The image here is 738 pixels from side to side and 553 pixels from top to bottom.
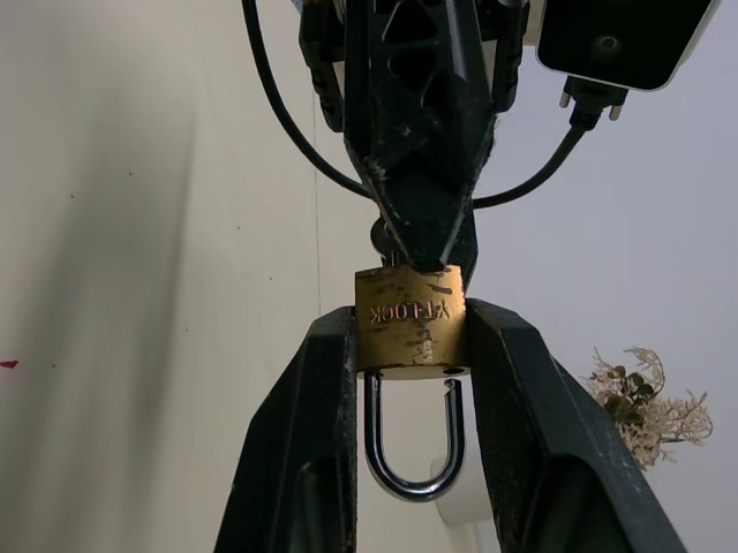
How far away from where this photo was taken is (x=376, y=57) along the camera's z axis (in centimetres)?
7.6

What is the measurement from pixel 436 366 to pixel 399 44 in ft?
0.20

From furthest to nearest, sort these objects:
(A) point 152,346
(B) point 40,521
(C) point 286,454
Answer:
(A) point 152,346 → (B) point 40,521 → (C) point 286,454

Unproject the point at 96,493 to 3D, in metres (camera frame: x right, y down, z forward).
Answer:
(-0.101, 0.082, 0.170)

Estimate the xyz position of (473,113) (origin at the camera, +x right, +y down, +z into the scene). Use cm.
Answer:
(1.8, -2.7, 7.5)

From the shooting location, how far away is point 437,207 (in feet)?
0.28

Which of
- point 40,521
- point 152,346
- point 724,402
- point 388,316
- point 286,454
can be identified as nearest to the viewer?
point 286,454

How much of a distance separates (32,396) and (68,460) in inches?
1.05

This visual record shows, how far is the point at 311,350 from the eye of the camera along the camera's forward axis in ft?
0.26

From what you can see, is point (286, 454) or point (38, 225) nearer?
point (286, 454)

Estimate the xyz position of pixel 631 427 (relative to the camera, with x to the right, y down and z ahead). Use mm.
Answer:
(354, 201, 595)

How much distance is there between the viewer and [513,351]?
0.07m

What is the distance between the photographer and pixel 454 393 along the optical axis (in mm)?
98

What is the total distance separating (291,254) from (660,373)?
0.54m

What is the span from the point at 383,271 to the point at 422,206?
0.02m

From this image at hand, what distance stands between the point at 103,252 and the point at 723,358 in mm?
734

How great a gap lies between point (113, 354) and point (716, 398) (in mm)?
712

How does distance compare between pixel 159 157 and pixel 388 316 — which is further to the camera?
pixel 159 157

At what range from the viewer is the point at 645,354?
0.63 m

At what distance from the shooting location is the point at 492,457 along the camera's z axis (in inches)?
3.12

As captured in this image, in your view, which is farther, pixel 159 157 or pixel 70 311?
pixel 159 157

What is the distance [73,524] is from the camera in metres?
0.16

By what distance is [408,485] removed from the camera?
95mm
